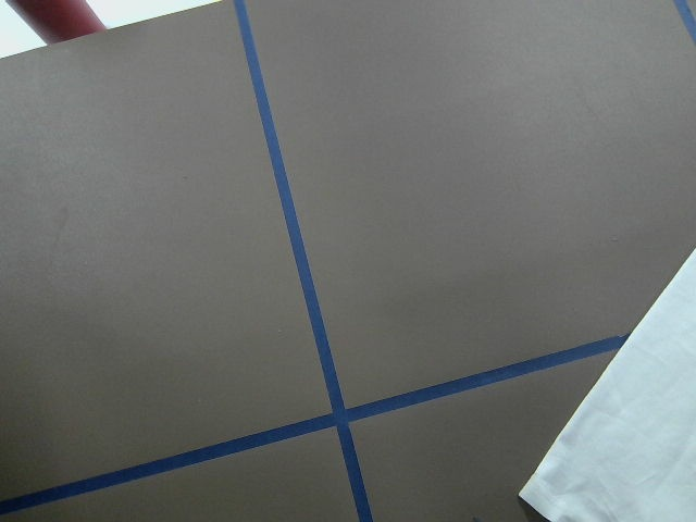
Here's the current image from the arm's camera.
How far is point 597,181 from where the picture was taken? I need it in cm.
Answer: 43.4cm
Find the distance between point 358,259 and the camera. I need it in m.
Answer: 0.426m
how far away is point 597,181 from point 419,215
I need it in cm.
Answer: 15.6cm
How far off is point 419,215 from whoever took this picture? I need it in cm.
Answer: 43.2cm
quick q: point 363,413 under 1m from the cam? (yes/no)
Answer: yes
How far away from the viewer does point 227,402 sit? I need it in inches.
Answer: 15.9in
